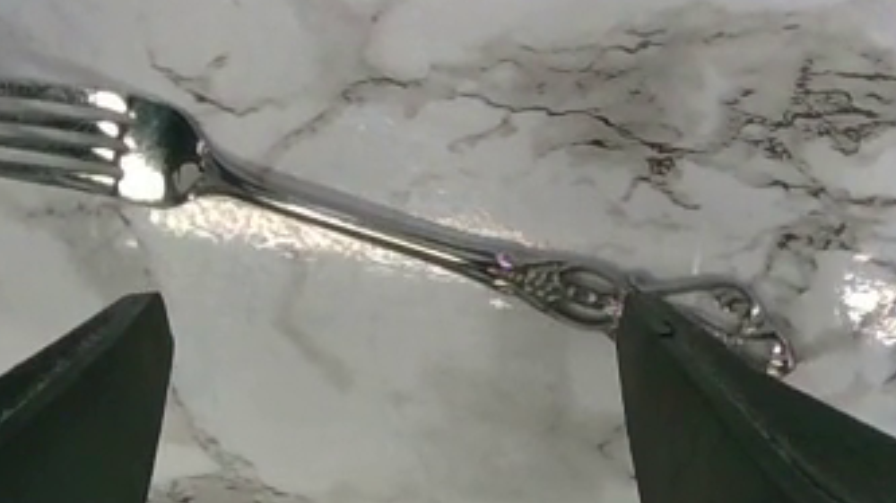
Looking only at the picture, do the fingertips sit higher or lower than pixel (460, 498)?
higher
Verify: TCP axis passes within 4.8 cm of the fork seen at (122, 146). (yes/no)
no
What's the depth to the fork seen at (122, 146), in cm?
26 cm
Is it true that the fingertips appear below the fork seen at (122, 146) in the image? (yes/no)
yes
